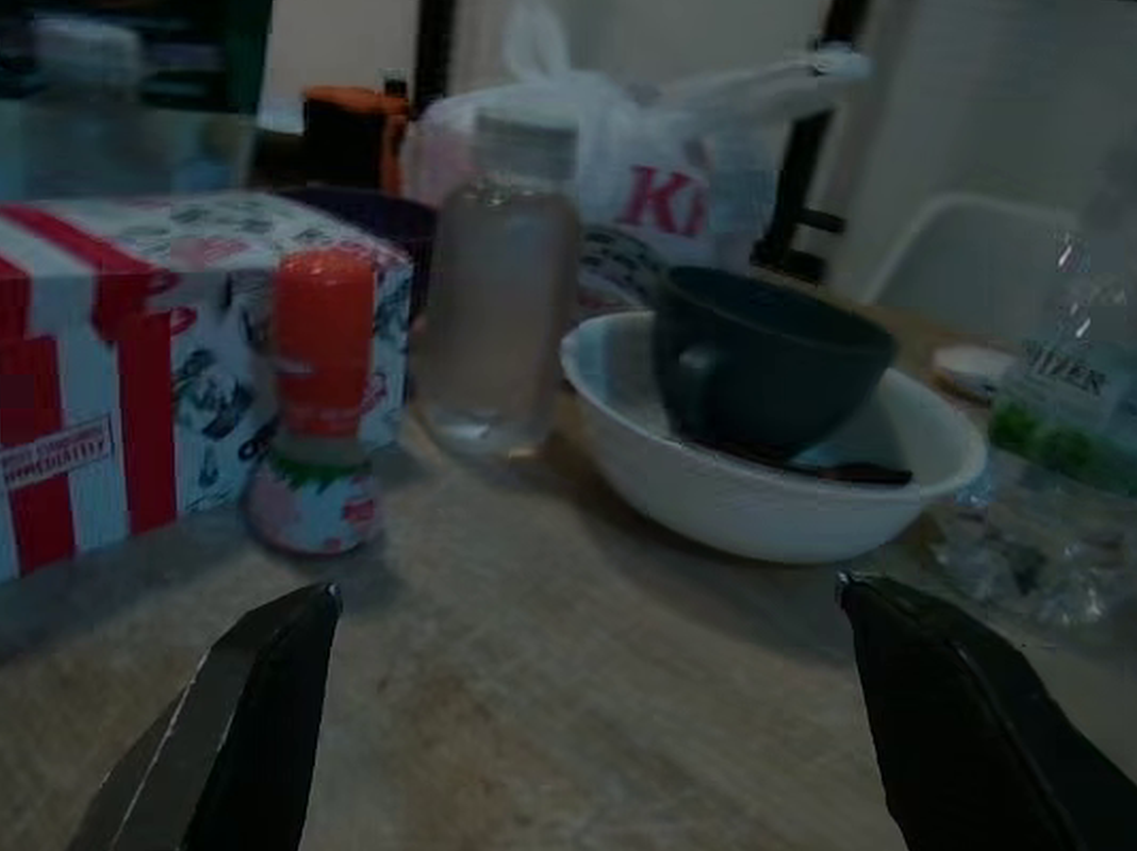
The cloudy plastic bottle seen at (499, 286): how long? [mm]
Around 149 mm.

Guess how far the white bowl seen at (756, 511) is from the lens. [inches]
Around 13.0 in.

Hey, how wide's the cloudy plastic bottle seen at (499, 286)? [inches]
Around 2.6 in.

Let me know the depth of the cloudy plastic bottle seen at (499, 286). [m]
Around 0.372 m.

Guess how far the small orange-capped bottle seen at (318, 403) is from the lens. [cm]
Around 30.8 cm.

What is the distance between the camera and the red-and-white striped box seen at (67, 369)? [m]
Around 0.280 m.

